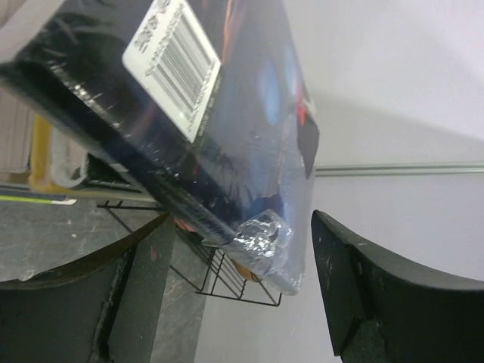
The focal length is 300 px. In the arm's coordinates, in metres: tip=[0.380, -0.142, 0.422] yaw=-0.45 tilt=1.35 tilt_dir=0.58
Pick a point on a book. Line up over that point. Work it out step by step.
Book: pixel (184, 92)
Spot straight below the gripper: (242, 219)
Offset right in the picture: about -0.068 m
Offset up in the picture: about 0.038 m
Picture right, in the arm's axes = (cos(yaw), sin(yaw)) = (cos(-0.45), sin(-0.45)) = (0.900, -0.435)
Picture up, in the arm's axes = (-sin(yaw), cos(yaw)) = (0.435, 0.900)
Move = offset right * picture right + offset up * picture up = -0.068 * (0.900, -0.435) + 0.038 * (0.435, 0.900) = (-0.045, 0.064) m
New position = tip + move = (0.380, -0.142) + (-0.045, 0.064) = (0.335, -0.078) m
Distance to move = sqrt((-0.045)^2 + 0.064^2) = 0.078 m
Lined up to begin with (within 0.02 m)? 0.078 >= 0.02, so no
